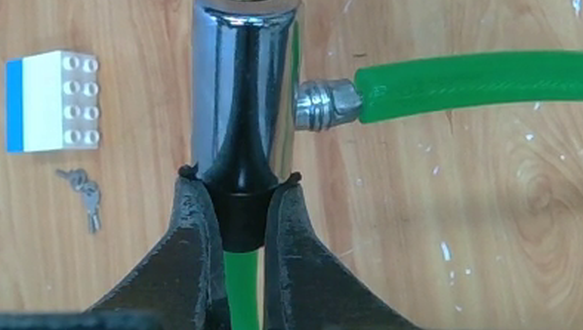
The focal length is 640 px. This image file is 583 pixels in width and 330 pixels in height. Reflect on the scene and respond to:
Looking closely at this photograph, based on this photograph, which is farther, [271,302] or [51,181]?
[51,181]

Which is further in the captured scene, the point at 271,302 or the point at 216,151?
the point at 216,151

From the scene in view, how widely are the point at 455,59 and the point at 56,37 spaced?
37.6 centimetres

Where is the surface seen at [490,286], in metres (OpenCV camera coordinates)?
(0.090, 0.055, 0.301)

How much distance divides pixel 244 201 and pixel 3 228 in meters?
0.415

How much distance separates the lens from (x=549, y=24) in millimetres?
284

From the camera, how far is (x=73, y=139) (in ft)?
1.339

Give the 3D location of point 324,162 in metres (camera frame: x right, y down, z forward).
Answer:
(0.017, -0.002, 0.342)

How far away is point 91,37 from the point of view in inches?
16.96

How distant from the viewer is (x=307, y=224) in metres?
0.114

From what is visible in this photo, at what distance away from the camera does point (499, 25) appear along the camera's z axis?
295mm

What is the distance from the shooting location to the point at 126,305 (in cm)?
7.9

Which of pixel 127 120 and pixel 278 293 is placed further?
pixel 127 120

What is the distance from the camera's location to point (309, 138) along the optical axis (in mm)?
346

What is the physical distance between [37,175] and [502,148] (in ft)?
1.071

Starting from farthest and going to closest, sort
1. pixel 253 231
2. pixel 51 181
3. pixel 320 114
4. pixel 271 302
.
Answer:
1. pixel 51 181
2. pixel 320 114
3. pixel 253 231
4. pixel 271 302

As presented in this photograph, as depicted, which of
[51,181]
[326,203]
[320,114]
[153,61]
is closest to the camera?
[320,114]

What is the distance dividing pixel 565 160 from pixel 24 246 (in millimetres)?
373

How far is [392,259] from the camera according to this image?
1.064 feet

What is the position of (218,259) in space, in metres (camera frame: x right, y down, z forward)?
(-0.011, 0.014, 0.098)

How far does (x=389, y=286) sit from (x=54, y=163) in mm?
260

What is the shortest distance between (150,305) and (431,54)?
257mm

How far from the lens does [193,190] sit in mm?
129
